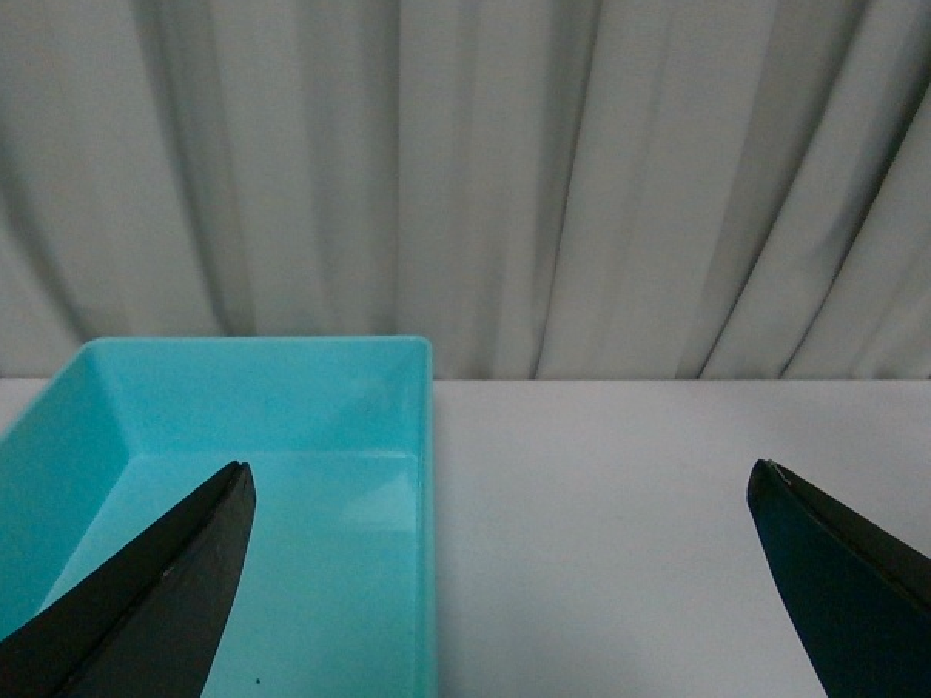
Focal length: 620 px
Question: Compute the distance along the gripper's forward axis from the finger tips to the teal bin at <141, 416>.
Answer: 29 cm

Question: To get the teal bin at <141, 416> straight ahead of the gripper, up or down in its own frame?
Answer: down

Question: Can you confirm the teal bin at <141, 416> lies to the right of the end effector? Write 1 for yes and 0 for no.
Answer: 0

